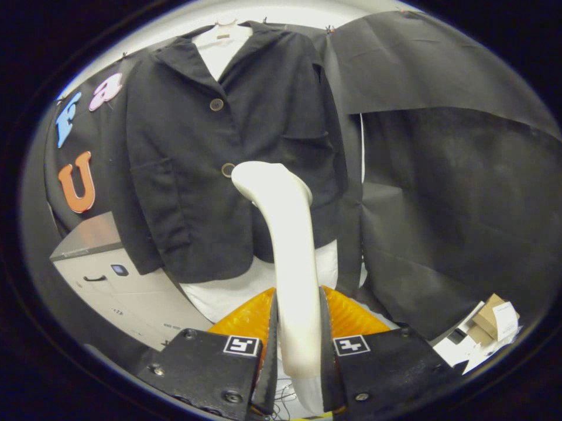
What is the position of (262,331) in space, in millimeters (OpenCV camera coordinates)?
(-12, 70, 76)

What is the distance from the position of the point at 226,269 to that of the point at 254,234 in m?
0.09

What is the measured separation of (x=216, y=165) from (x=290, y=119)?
0.499 ft

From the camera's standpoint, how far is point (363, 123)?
0.79 m

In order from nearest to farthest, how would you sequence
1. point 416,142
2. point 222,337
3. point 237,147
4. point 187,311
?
1. point 222,337
2. point 237,147
3. point 187,311
4. point 416,142

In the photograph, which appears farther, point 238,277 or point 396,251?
point 396,251

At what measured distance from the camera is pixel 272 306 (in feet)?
0.34

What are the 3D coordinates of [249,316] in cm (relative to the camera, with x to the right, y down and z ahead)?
(-2.0, 7.0, 9.2)

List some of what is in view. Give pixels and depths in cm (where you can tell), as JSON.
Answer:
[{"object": "grey cabinet", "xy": [115, 280]}, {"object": "dark jacket", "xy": [203, 169], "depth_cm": 26.5}, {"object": "white garment steamer", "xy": [287, 233], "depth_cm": 13.4}, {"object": "white shirt", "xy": [221, 49]}]

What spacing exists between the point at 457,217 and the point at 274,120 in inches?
28.96

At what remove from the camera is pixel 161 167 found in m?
0.24

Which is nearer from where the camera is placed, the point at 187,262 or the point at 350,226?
the point at 187,262

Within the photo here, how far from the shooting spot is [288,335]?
0.287 feet

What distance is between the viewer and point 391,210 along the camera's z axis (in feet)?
2.64

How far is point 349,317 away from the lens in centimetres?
8.5

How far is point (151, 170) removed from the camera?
9.20 inches

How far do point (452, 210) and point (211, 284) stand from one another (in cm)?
82.4

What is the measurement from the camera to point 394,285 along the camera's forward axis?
2.774 feet
